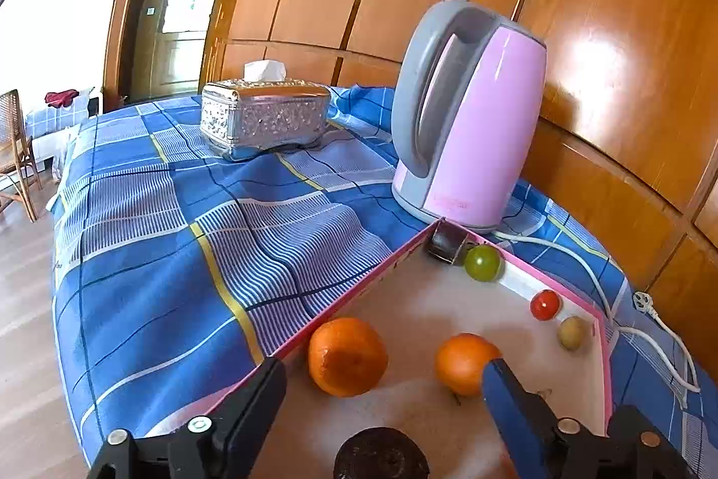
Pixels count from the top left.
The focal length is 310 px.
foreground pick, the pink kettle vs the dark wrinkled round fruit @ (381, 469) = the dark wrinkled round fruit
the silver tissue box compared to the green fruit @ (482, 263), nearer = the green fruit
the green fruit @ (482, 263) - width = 3 cm
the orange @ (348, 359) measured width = 4 cm
